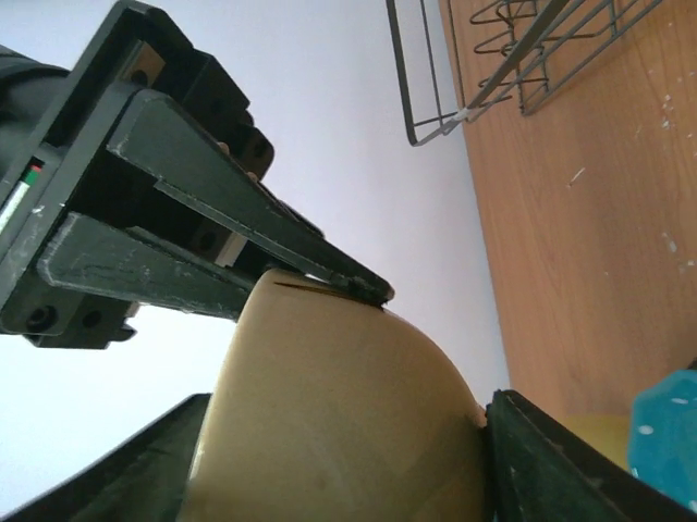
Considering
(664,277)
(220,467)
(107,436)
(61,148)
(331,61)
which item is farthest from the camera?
(331,61)

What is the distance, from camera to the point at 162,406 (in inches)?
24.75

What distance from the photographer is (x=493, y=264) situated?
2.068ft

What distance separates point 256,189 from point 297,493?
0.227 ft

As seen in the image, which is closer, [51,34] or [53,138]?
[53,138]

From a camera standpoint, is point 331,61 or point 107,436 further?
point 331,61

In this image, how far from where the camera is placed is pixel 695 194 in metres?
0.264

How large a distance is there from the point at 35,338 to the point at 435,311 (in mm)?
586

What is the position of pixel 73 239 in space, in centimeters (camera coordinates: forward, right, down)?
(10.2, -6.5, -0.5)

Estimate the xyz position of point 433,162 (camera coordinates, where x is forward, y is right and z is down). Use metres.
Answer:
(0.678, 0.142, -0.159)

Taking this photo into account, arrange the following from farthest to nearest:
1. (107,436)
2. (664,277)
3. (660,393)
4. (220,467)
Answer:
1. (107,436)
2. (664,277)
3. (660,393)
4. (220,467)

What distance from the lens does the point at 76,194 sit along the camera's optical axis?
0.344 feet

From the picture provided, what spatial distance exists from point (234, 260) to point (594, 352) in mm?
367

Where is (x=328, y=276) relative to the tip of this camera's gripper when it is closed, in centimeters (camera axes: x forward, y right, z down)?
(1.2, -0.5, -3.1)

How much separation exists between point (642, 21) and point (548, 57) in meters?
0.121

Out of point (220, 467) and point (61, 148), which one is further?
point (61, 148)

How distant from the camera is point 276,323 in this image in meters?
0.087

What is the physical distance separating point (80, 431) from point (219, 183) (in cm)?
69.1

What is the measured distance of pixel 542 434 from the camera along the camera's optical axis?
0.229 feet

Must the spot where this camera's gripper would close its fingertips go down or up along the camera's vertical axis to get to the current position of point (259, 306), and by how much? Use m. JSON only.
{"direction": "up", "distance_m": 0.026}

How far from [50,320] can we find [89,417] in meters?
0.632

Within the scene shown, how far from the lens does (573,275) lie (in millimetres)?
418

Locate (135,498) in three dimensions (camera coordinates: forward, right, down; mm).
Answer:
(61, -31, 34)

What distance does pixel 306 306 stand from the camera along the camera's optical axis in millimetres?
94

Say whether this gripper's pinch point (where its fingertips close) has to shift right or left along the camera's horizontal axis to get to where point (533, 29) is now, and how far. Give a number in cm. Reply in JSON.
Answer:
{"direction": "right", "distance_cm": 9.4}

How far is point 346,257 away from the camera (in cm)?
10.9

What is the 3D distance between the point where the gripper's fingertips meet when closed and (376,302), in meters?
0.029
